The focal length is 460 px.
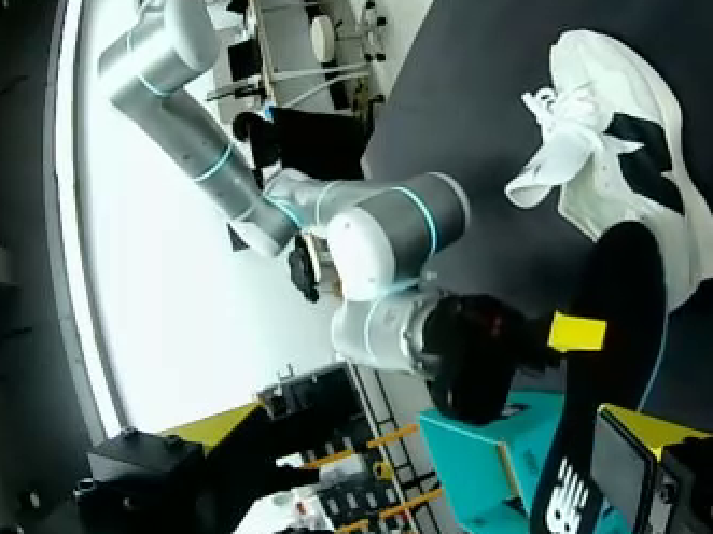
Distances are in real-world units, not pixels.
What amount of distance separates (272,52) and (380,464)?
3.490m

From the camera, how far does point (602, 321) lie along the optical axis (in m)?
0.289

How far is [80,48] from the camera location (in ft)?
11.418

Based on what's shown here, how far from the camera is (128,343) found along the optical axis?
3140mm

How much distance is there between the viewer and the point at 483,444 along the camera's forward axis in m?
0.919

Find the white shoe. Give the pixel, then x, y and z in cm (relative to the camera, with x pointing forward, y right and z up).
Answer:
(621, 145), at (32.8, 22.2, 10.3)

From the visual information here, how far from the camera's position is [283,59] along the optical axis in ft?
12.370

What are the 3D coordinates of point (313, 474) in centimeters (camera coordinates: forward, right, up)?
(215.7, -25.1, -105.8)

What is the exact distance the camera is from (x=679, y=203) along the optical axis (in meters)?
0.310

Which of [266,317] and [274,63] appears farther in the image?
[274,63]

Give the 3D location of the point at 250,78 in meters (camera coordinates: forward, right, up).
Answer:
(3.359, -0.887, 1.476)

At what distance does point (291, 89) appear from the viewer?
11.675 feet

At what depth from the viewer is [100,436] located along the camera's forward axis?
8.828 feet

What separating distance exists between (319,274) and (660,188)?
9.499 ft

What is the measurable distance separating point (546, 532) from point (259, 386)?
318.8cm

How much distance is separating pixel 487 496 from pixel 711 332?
71.1cm

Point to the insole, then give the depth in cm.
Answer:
[617, 306], 28.4 cm

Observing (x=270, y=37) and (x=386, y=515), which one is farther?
(x=270, y=37)

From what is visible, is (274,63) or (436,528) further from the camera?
(274,63)
